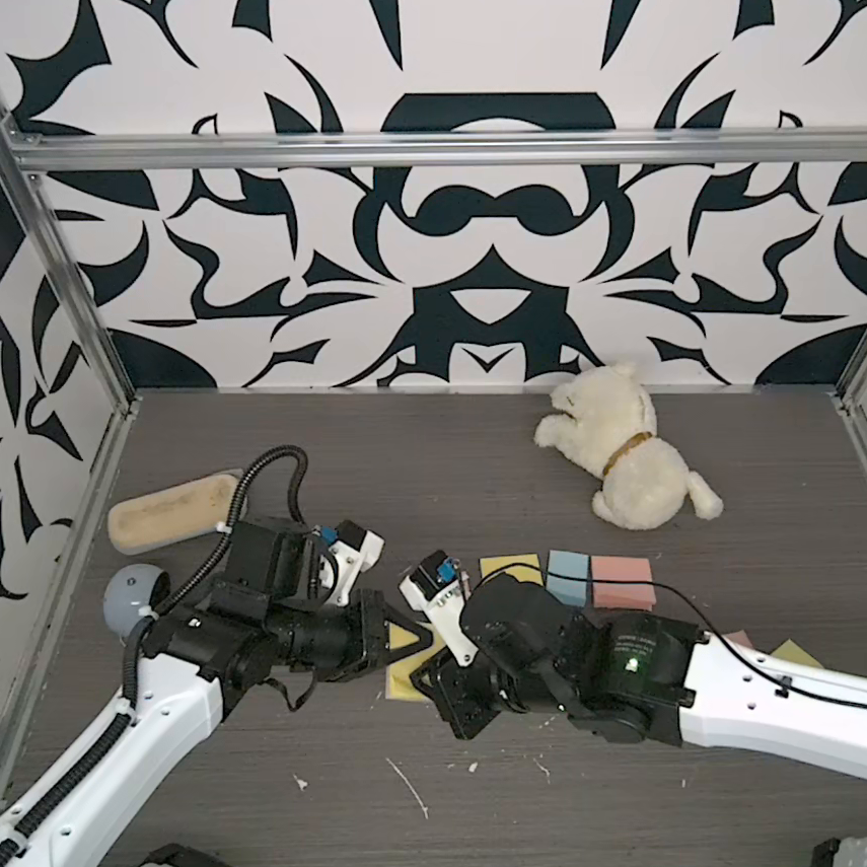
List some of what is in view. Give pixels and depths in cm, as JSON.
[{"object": "white plush dog toy", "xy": [604, 421], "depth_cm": 105.4}]
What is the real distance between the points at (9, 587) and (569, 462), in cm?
74.9
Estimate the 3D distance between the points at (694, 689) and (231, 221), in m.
0.85
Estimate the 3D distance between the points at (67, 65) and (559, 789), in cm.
98.3
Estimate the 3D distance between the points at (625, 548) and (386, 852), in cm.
47.9
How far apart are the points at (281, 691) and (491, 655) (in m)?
0.20
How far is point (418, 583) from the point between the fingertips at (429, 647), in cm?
13.7
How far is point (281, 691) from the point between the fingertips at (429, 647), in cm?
16.7
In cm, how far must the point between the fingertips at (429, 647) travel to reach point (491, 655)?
22.1
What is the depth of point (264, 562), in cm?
62.3
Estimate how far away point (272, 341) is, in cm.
118.7
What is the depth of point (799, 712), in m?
0.48
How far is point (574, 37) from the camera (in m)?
0.85
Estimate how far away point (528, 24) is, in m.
0.85
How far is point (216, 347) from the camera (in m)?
1.19
